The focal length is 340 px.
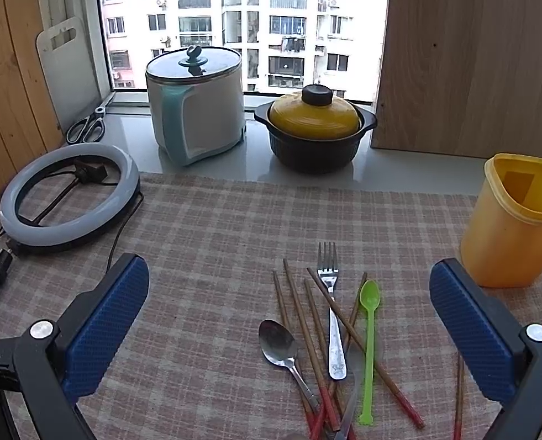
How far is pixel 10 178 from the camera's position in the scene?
47.2 centimetres

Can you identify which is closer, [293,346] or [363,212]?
[293,346]

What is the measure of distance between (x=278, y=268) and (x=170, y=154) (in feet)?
0.816

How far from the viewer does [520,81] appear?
18.81 inches

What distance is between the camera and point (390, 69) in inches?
20.14

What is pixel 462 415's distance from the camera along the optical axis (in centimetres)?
26.5

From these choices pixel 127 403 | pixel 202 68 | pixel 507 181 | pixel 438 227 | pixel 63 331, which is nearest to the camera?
pixel 63 331

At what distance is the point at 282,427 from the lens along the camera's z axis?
27.8 cm

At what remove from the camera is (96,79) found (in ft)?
2.206

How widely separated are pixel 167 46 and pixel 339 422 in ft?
2.427

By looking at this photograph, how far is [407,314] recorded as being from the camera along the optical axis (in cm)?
36.2

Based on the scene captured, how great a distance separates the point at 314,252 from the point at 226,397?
0.699 ft

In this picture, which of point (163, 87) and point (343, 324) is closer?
point (343, 324)

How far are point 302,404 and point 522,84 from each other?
0.644 m

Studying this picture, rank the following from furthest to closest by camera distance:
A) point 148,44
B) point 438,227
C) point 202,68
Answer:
point 148,44 → point 202,68 → point 438,227

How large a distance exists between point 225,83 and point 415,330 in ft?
1.453

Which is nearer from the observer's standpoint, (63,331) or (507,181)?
(63,331)

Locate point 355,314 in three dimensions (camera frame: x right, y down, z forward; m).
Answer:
(0.091, 0.107, 0.360)

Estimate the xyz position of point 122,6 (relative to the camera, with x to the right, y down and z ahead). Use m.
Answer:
(-0.335, -0.451, 0.586)

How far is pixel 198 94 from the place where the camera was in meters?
0.478

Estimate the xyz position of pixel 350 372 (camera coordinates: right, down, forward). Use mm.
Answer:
(78, 158, 316)

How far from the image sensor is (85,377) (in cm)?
7.3

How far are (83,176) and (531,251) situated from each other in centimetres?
65.0
